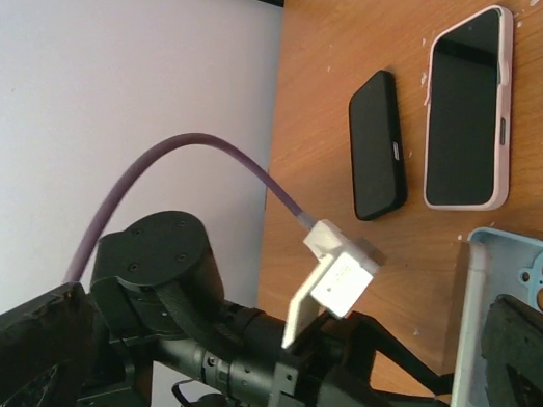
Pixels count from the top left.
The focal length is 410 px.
Question: Need the left-right offset of the case located at column 531, row 286 wrt the fingertips.
A: right: 148 mm
B: left: 148 mm
Answer: A

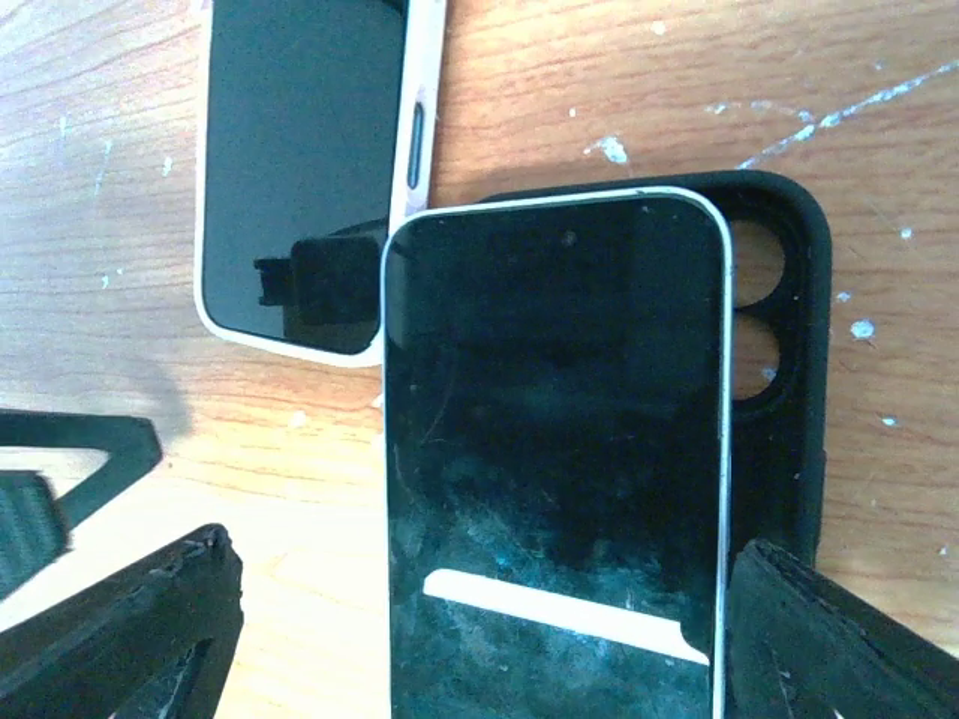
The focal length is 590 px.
Question: Need the left-right offset of the matte black phone case located at column 785, row 345 wrt the fingertips.
A: left: 55 mm
B: right: 55 mm
Answer: B

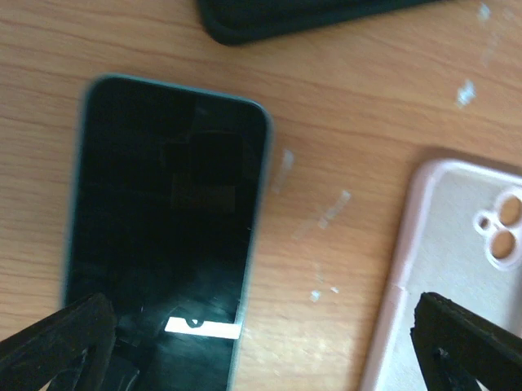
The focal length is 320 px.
Question: Need the left-right offset of the black case located at column 309, row 16 wrt the fingertips.
Answer: Right: 18 mm.

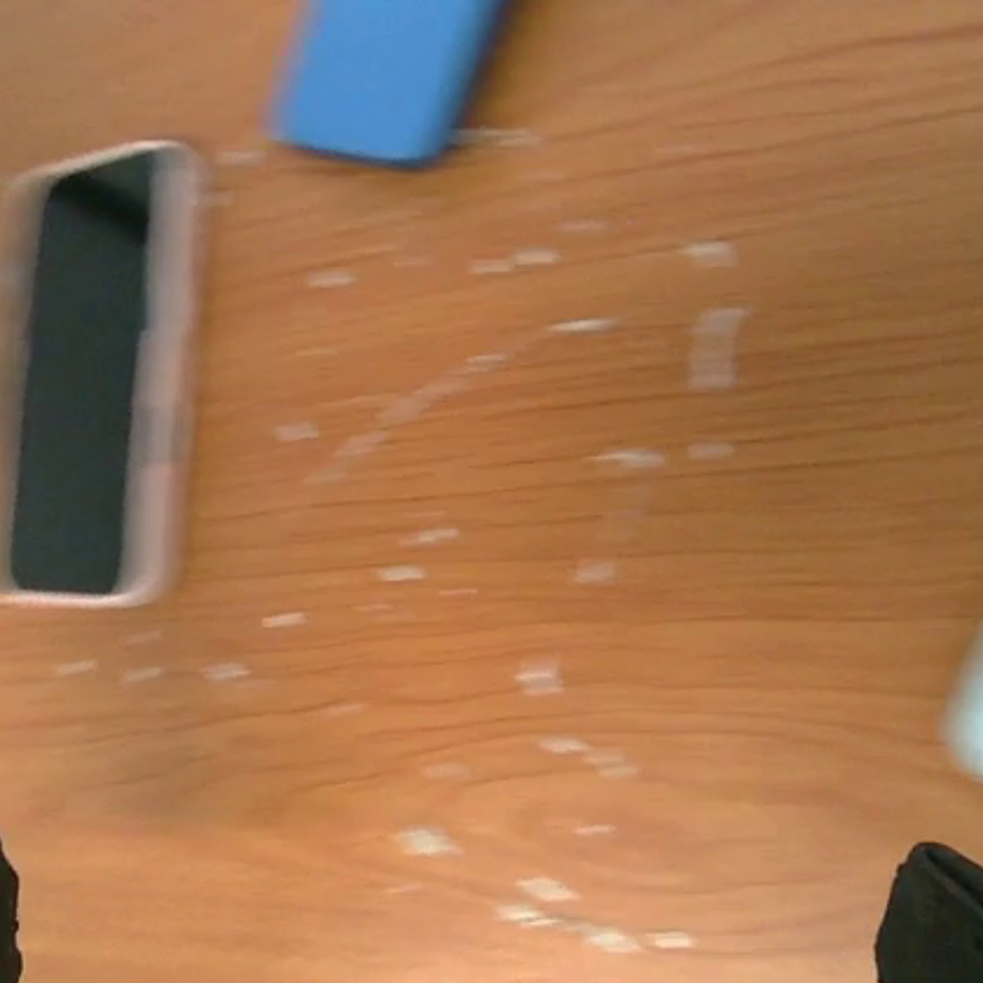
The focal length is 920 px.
Question: Need the left-right offset of the phone located at column 87, row 375 wrt the fingertips.
A: left: 119 mm
B: right: 119 mm
Answer: A

